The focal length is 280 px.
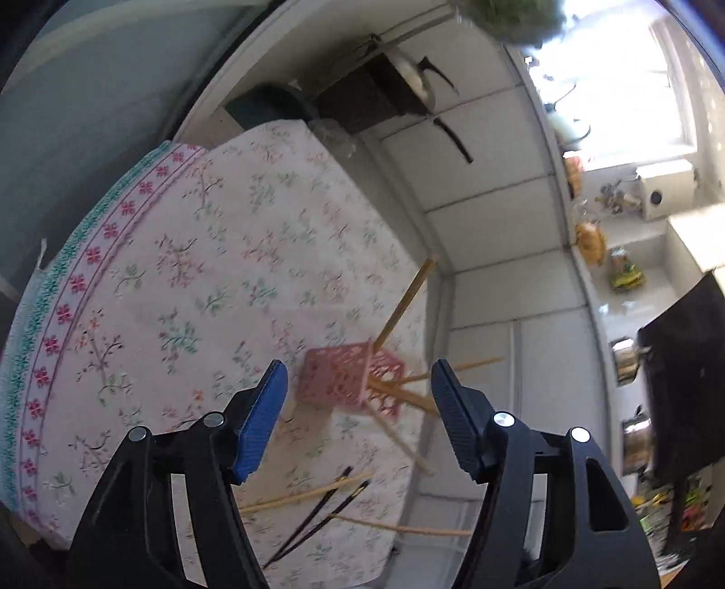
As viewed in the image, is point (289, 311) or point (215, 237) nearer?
point (215, 237)

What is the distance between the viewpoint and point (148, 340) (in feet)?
0.624

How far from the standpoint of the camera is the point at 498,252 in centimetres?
128.6

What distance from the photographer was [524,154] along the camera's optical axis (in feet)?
2.907

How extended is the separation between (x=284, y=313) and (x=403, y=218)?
105.4 centimetres

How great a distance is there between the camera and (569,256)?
3.489 feet

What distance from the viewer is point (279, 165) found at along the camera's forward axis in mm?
346

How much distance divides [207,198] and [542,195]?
1.242m

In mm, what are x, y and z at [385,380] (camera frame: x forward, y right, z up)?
(331, 28, -103)

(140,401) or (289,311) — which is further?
(289,311)

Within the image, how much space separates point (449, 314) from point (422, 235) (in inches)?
16.47

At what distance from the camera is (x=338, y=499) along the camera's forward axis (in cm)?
31.7

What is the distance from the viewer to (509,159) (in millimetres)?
929

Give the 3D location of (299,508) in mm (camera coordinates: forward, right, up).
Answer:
(266, -79, -263)

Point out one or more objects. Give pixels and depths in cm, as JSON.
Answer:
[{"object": "flowered tablecloth", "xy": [190, 272], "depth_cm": 23.7}, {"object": "pink lattice holder", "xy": [351, 381], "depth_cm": 27.1}]

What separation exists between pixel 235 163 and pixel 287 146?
0.107 meters

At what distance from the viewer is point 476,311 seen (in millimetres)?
1224

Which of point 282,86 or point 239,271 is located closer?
point 239,271
